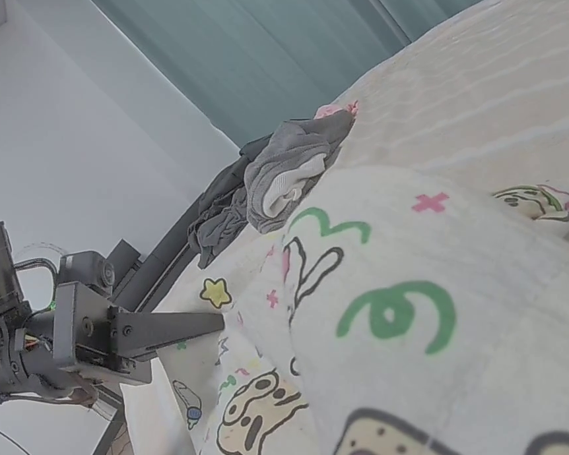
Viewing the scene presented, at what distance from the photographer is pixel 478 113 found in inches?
10.84

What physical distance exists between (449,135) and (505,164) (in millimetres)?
110

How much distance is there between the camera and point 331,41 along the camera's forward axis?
1.656m

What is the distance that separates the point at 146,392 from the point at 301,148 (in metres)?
0.452

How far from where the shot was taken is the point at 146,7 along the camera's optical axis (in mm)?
2146

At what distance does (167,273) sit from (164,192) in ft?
1.933

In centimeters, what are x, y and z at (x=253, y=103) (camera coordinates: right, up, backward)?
(-22.9, 81.9, -230.0)

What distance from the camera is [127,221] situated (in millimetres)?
2416

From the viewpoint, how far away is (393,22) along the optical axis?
4.601 ft

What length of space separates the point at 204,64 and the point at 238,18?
495mm

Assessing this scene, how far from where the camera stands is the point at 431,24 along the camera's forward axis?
1.310m

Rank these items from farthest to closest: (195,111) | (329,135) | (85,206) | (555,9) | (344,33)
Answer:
1. (195,111)
2. (85,206)
3. (344,33)
4. (329,135)
5. (555,9)

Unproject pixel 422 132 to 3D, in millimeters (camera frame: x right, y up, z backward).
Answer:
(145, 108, -351)

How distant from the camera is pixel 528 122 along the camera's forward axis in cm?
20.3

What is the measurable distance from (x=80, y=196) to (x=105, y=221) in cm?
25.0

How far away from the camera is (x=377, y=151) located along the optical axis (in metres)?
0.411

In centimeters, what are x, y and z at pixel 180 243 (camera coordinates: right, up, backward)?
(-72.2, -10.1, -240.9)

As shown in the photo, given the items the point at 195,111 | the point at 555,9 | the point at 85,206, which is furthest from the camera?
the point at 195,111

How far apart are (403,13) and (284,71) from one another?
80.1 centimetres

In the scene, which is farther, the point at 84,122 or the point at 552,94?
the point at 84,122

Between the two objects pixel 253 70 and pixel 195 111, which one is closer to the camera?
pixel 253 70

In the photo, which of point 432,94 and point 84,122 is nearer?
point 432,94

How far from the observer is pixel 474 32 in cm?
60.6
